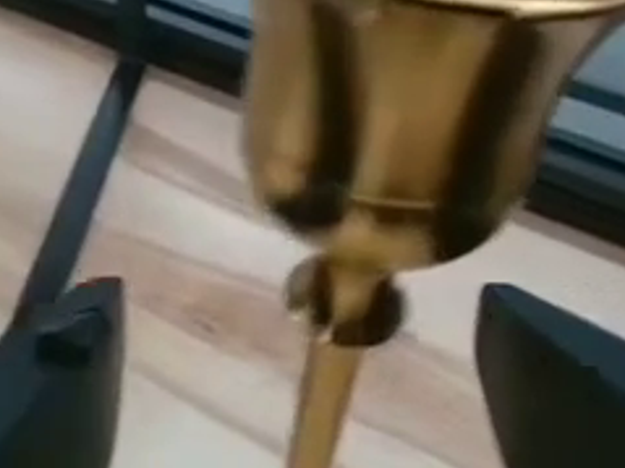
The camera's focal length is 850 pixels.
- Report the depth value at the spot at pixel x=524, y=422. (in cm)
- 9.7 centimetres
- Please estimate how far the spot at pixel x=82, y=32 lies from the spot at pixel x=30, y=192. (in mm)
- 84 millimetres
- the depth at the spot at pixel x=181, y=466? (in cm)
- 20.1 centimetres
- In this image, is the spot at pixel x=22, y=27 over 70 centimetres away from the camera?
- no
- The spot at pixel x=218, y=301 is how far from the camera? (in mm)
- 236 millimetres
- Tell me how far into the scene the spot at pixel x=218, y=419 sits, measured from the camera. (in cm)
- 21.1 centimetres
